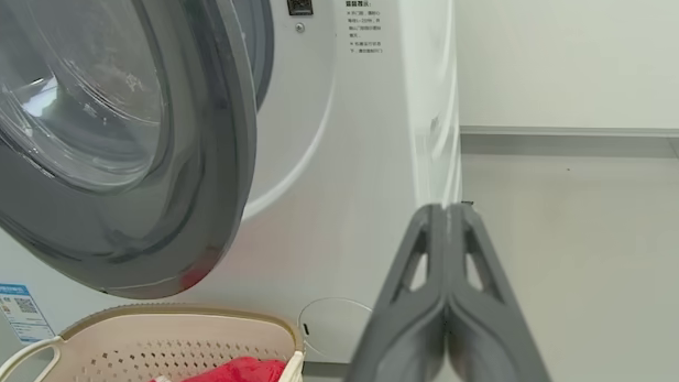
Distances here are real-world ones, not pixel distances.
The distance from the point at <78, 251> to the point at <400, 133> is 0.326 metres.
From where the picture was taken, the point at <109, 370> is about 0.658 metres away.
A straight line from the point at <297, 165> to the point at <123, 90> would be 0.195 metres long.
